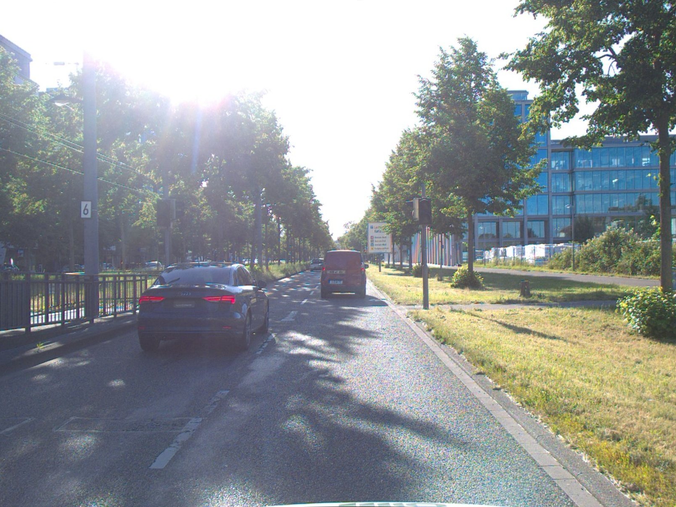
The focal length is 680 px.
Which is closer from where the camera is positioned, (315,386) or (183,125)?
(315,386)

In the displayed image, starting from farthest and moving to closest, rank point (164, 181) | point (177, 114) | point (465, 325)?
point (164, 181), point (177, 114), point (465, 325)

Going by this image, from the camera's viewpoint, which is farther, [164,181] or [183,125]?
[164,181]

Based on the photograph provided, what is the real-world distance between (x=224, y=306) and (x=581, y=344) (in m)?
6.16

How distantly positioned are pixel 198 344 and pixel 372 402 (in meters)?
3.37

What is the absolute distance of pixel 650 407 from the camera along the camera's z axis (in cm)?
654

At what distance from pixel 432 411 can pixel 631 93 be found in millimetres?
8806

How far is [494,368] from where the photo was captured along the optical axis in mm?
8789

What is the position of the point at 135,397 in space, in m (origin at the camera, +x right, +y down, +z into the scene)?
(-2.28, 1.54, 7.76)

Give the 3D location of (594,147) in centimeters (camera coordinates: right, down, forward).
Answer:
(559, -221, 1474)

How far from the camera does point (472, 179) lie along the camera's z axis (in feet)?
97.6

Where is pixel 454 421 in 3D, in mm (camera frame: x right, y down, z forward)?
(1117, 1537, 6526)

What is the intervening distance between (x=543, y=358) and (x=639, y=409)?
3.00 m

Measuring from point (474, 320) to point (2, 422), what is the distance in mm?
10638

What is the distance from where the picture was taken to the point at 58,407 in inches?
291

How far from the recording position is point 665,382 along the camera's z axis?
26.8 ft

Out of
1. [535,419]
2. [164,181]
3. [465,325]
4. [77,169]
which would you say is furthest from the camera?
[77,169]

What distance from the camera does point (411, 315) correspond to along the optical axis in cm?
1770

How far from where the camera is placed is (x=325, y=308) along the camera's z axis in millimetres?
21849

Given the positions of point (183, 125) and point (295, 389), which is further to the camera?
point (183, 125)

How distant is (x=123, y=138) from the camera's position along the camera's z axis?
21.3m

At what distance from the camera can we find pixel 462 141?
32561mm

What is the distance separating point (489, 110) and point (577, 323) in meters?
19.2
